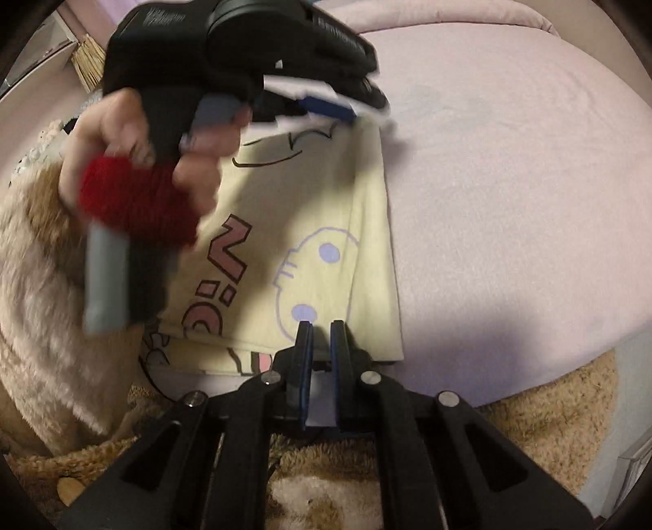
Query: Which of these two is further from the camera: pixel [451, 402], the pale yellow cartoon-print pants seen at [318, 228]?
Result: The pale yellow cartoon-print pants seen at [318, 228]
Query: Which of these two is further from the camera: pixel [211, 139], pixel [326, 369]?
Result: Pixel [326, 369]
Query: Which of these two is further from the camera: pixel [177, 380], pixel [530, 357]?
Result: Pixel [177, 380]
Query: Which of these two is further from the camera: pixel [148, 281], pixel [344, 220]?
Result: Pixel [344, 220]
